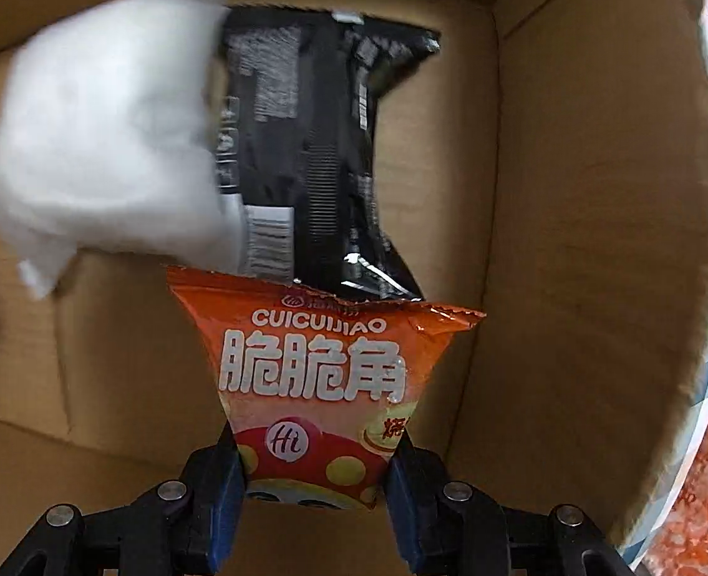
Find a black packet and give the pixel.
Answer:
(309, 144)

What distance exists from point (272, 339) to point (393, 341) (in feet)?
0.090

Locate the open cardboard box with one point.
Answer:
(591, 269)

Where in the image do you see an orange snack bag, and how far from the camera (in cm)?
[322, 387], 8.5 cm

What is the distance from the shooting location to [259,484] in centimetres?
8.9

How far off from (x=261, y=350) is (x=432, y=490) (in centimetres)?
5.1

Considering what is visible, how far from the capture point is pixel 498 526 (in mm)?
62

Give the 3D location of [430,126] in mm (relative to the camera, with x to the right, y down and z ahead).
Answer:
(31, -63, 140)

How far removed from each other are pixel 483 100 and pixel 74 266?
0.197 m

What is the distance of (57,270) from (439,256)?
0.173 metres

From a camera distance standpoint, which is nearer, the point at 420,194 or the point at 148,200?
the point at 148,200

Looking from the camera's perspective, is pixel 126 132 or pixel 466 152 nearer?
pixel 126 132

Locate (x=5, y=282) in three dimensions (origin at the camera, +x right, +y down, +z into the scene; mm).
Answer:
(-189, -8, 146)

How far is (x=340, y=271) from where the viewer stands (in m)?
0.138

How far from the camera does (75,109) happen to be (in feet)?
0.285

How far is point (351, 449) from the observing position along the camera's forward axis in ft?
0.286

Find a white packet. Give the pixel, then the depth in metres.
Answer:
(105,144), 0.093 metres

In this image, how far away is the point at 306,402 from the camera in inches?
3.35

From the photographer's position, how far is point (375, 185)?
14.4cm

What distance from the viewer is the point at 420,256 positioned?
15.2 cm
